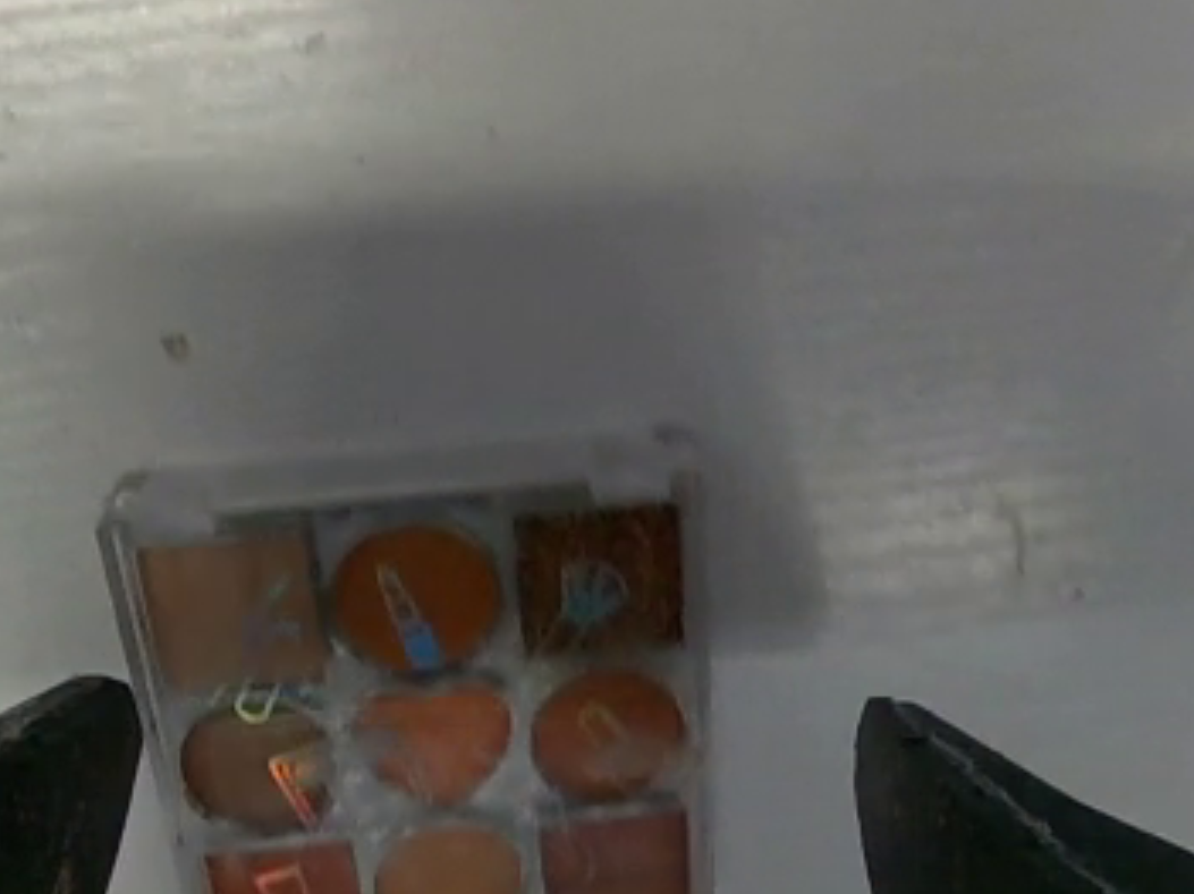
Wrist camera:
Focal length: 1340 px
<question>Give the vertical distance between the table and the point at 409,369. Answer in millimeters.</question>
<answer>0 mm.</answer>
